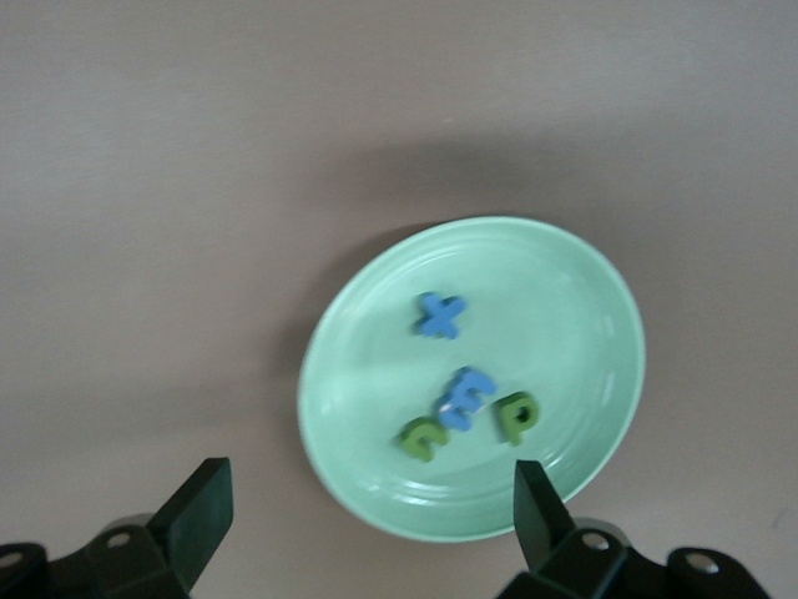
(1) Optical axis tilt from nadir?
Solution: about 19°
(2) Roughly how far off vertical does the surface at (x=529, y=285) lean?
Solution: about 83°
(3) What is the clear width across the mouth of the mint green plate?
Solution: about 19.2 cm
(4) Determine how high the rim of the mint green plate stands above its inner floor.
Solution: about 2.5 cm
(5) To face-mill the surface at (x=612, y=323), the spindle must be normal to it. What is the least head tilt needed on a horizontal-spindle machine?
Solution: about 34°
